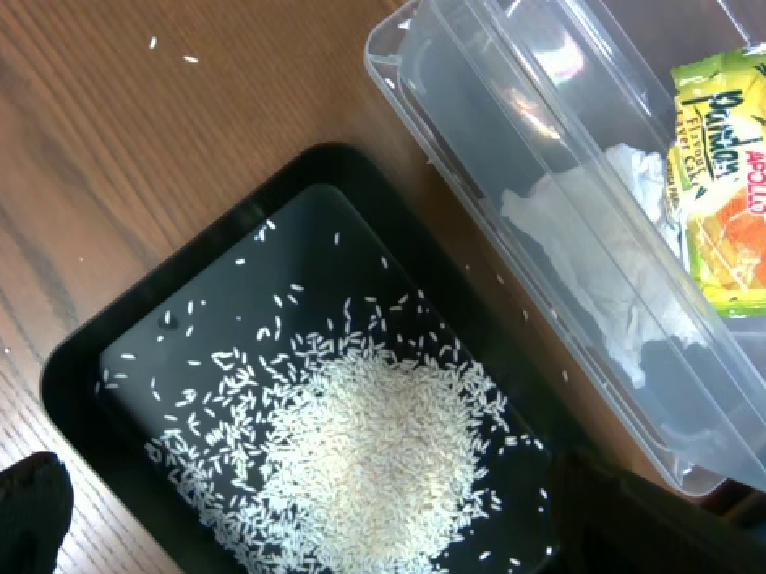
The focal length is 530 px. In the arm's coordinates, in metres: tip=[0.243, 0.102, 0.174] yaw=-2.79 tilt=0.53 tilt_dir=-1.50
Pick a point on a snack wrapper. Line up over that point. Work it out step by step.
Snack wrapper: pixel (739, 175)
Going straight down, the gripper lands at: (247, 375)
Gap right in the image: about 0.236 m
Gap up in the image: about 0.102 m
Image right, in the arm's axes = (cos(yaw), sin(yaw)) = (cos(-2.79), sin(-2.79)) = (-0.939, -0.344)
Image up, in the arm's axes = (-sin(yaw), cos(yaw)) = (0.344, -0.939)
Move = gap right * image right + gap up * image up = 0.236 * (-0.939, -0.344) + 0.102 * (0.344, -0.939) = (-0.187, -0.177) m
Goal = tip + move = (0.243, 0.102) + (-0.187, -0.177) = (0.056, -0.075) m
Distance to move = sqrt((-0.187)^2 + (-0.177)^2) = 0.257 m
Lined up before the move (within 0.02 m)? 0.257 >= 0.02, so no
